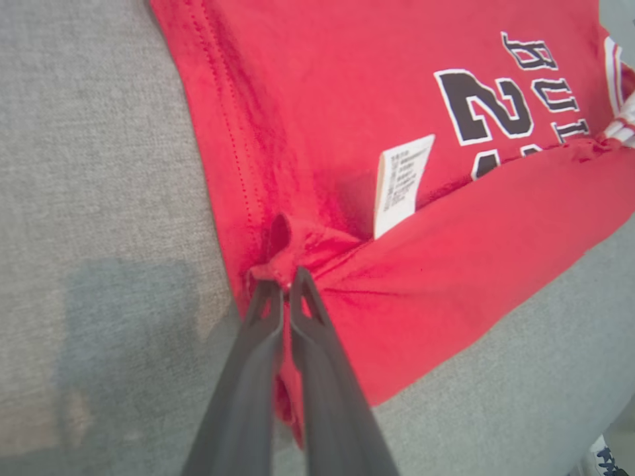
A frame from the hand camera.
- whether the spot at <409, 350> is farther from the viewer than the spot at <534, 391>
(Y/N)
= N.
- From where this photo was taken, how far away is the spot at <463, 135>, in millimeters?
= 187
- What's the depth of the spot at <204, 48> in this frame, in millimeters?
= 120
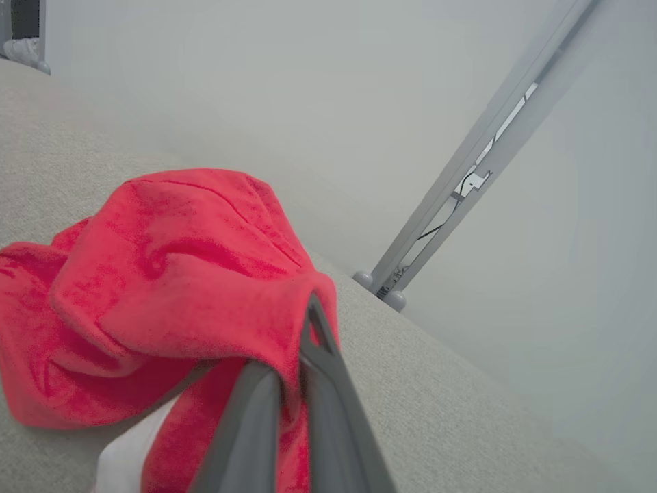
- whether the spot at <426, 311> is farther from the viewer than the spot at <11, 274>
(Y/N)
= Y.
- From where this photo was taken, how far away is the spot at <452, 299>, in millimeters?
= 634
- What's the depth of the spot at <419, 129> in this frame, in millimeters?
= 560
